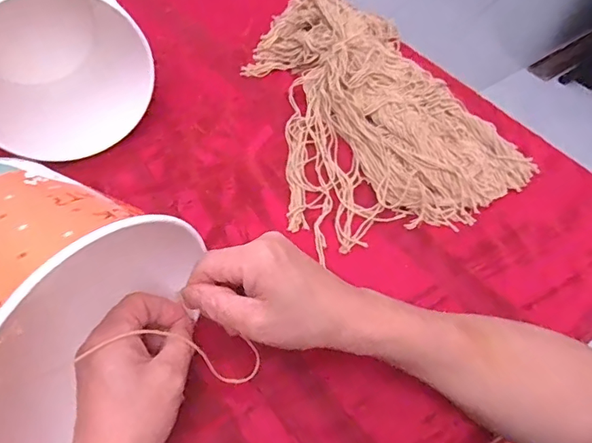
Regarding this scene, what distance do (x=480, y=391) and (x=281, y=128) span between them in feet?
1.112

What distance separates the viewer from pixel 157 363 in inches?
12.00

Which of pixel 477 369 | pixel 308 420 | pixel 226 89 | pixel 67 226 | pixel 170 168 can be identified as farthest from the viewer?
pixel 226 89

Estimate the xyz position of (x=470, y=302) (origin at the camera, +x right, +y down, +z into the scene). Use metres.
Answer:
(0.152, 0.070, 0.415)

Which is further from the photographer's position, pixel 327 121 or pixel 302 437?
pixel 327 121

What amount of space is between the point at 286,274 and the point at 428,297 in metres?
0.169

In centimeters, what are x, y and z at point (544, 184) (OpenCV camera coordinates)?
(25.9, -3.9, 49.2)

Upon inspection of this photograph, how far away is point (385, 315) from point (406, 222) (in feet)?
0.520

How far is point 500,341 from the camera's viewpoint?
0.333m

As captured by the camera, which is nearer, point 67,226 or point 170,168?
point 67,226

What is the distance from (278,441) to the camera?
338 millimetres

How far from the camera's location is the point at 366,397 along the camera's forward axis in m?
0.360

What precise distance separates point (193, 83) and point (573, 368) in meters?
0.479

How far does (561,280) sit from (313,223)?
0.746 ft

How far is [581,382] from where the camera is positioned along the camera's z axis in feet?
1.053

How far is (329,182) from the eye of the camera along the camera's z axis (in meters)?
0.483

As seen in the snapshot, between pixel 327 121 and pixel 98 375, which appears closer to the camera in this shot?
pixel 98 375

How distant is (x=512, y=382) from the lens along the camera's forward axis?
313 mm

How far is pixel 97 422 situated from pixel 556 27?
2020mm

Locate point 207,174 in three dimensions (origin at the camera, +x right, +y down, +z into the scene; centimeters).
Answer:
(-9.0, -4.8, 48.6)

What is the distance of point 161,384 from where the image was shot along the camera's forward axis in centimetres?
29.9

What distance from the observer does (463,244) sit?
45.0cm

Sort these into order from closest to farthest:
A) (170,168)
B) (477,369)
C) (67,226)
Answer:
1. (67,226)
2. (477,369)
3. (170,168)
